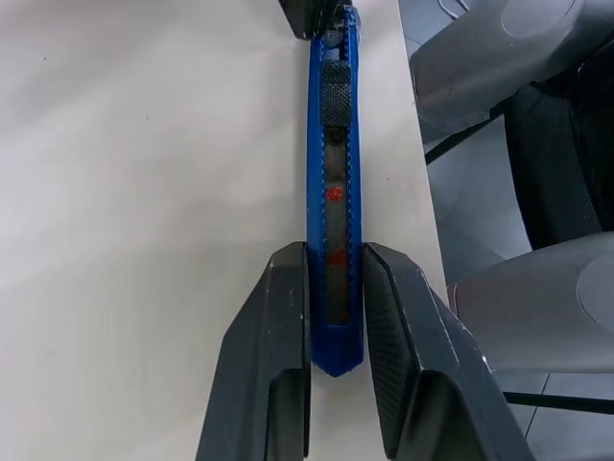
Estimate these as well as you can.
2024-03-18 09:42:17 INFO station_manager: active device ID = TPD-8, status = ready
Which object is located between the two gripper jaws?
A blue cutter is located between the two gripper jaws.
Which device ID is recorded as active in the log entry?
The active device ID is TPD-8.
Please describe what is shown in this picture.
A blue utility cutter is positioned between two dark gripper jaws above a pale surface, with grey and black furniture parts visible on the right.
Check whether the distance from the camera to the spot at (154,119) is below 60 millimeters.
No
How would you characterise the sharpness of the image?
Reasonably clear and mostly in focus
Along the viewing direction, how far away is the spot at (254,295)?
Approximately 74 millimeters
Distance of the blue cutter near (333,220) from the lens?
Approximately 98 millimeters
